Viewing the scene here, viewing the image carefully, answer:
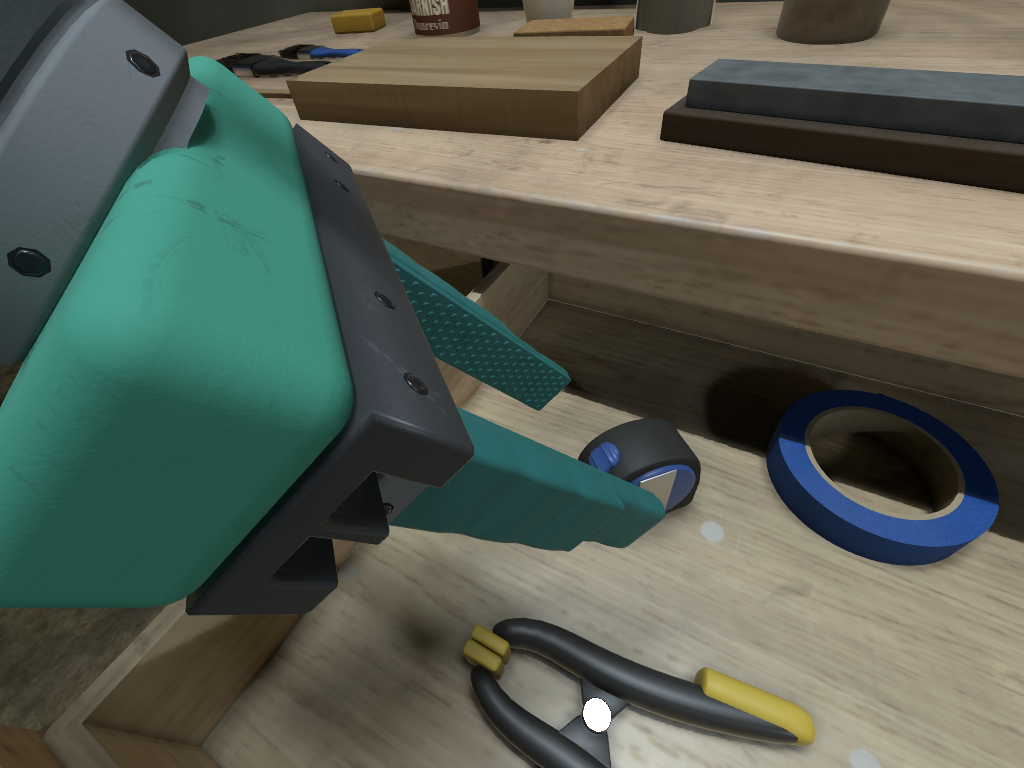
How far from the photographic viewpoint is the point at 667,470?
0.243 m

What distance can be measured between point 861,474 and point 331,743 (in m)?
0.346

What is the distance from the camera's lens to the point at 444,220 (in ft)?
1.003

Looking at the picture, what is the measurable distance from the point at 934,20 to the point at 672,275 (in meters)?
0.503

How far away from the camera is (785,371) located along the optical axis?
14.37 inches

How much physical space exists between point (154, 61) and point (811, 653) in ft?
1.056

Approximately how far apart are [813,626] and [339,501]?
0.912 feet

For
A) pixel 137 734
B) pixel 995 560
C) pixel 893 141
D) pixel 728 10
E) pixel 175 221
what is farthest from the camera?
pixel 728 10

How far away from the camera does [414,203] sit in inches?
12.14

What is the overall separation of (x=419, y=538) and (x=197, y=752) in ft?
0.461

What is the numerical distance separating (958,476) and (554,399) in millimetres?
250

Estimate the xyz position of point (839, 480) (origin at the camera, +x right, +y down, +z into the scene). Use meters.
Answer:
(0.213, 0.063, 0.296)

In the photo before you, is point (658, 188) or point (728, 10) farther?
point (728, 10)

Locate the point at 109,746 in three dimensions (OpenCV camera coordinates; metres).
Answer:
(-0.149, 0.134, 0.169)

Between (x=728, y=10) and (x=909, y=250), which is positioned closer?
(x=909, y=250)

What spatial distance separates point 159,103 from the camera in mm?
65

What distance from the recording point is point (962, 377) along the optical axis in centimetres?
31.9

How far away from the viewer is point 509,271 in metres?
0.366

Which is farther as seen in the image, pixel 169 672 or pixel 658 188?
pixel 658 188

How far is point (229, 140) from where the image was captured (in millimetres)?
84

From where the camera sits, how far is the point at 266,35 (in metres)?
0.763

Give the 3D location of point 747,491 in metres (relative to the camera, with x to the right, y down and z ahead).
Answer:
(0.153, 0.070, 0.297)

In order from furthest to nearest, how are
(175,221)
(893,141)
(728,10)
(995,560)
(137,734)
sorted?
(728,10) > (995,560) > (893,141) > (137,734) > (175,221)
